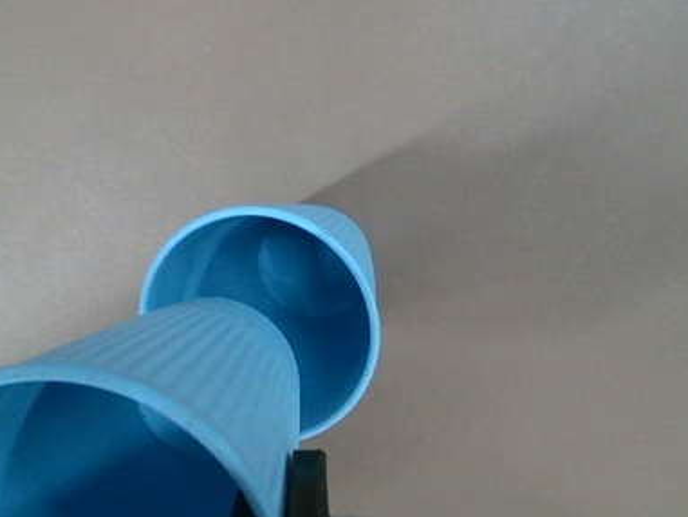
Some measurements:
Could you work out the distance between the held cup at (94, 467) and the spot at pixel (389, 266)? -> I get 176 mm.
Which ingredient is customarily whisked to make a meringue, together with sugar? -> Egg whites
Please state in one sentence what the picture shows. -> The picture shows two blue ribbed cups, one partly in front of the other, above a plain greyish-brown surface.
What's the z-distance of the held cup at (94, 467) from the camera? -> About 196 mm.
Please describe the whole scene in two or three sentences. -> Two blue cups with ribbed exteriors are seen from above, with the nearer one at the lower left partly covering the other. A small black part is visible beside the nearer cup at the bottom edge. The background is a plain greyish-brown surface with a broad shadow extending towards the right.
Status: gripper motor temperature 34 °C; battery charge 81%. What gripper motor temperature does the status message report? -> 34 °C
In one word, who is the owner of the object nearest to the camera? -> Unknown
